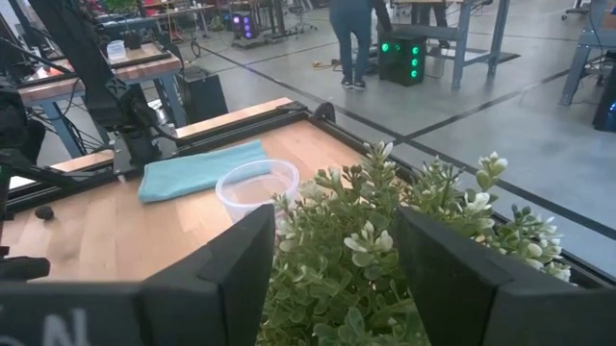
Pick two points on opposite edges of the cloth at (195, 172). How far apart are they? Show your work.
Physical size ≈ 22.9 cm
Opposite edges: (139, 185), (266, 158)
Size in the image = √((266 - 139)² + (185 - 158)²) = 130 px
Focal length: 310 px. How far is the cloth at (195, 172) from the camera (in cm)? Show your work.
Depth = focal length × physical size / size in the image = 310 × 22.9 / 130 = 54.6 cm
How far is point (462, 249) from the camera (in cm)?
7.2
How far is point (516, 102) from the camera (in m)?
2.655
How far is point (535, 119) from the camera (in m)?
2.360
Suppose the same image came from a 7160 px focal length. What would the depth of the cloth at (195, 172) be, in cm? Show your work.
Depth = focal length × physical size / size in the image = 7160 × 22.9 / 130 = 1261.3 cm
